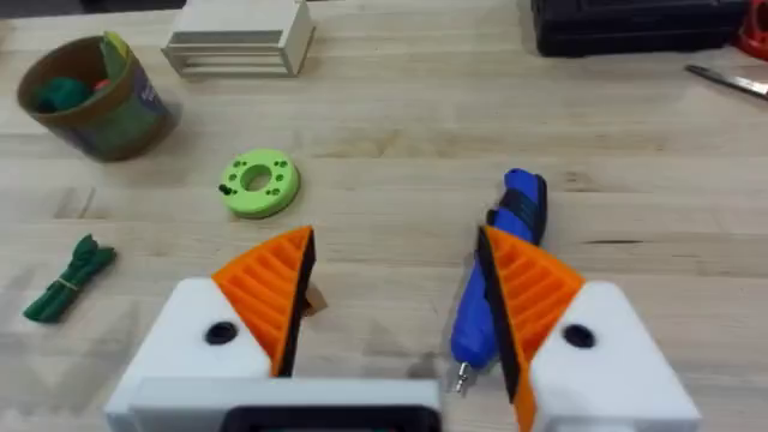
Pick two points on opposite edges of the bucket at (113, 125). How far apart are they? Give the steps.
Physical size ≈ 16.0 cm
Opposite edges: (55, 49), (132, 155)
Size in pixels = √((132 − 55)² + (155 − 49)²) = 131 px
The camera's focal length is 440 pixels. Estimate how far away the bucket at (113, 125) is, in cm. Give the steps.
Distance from the camera = focal length × physical size ÷ size in pixels = 440 × 16.0 ÷ 131 = 53.7 cm
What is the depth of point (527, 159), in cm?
49.5
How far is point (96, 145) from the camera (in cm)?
53.4
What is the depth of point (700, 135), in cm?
48.1
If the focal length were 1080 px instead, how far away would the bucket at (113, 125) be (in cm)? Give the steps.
Distance from the camera = focal length × physical size ÷ size in pixels = 1080 × 16.0 ÷ 131 = 131.9 cm
